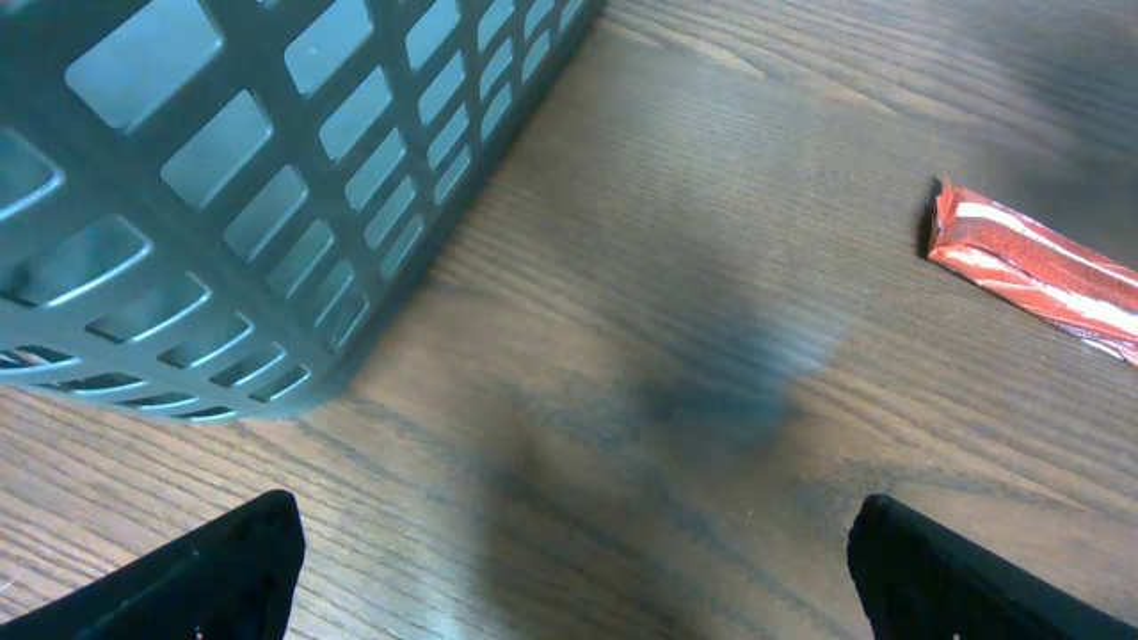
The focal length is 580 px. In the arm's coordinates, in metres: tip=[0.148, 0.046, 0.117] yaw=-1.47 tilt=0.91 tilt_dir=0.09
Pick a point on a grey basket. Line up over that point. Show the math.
Grey basket: at (235, 86)
Where the gripper would land: (561, 567)
Gap right in the picture ≈ -0.063 m
Gap up in the picture ≈ 0.075 m
Picture right, in the arm's axes = (cos(yaw), sin(yaw)) = (cos(-1.47), sin(-1.47)) = (0.101, -0.995)
Picture up, in the arm's axes = (-sin(yaw), cos(yaw)) = (0.995, 0.101)
Move = gap right * picture right + gap up * picture up = -0.063 * (0.101, -0.995) + 0.075 * (0.995, 0.101) = (0.068, 0.070) m
New position = tip + move = (0.148, 0.046) + (0.068, 0.070) = (0.216, 0.116) m
Distance to move = sqrt(0.068^2 + 0.070^2) = 0.098 m
Already lined up (within 0.02 m)? 0.098 >= 0.02, so no
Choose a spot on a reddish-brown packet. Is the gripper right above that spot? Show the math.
Reddish-brown packet: at (993, 246)
Where the gripper would land: (561, 567)
Gap right in the picture ≈ 0.188 m
Gap up in the picture ≈ 0.132 m
Picture right, in the arm's axes = (cos(yaw), sin(yaw)) = (cos(-1.47), sin(-1.47)) = (0.101, -0.995)
Picture up, in the arm's axes = (-sin(yaw), cos(yaw)) = (0.995, 0.101)
Move = gap right * picture right + gap up * picture up = 0.188 * (0.101, -0.995) + 0.132 * (0.995, 0.101) = (0.150, -0.174) m
New position = tip + move = (0.148, 0.046) + (0.150, -0.174) = (0.298, -0.128) m
Distance to move = sqrt(0.150^2 + (-0.174)^2) = 0.230 m
Lined up (within 0.02 m)? 0.230 >= 0.02, so no
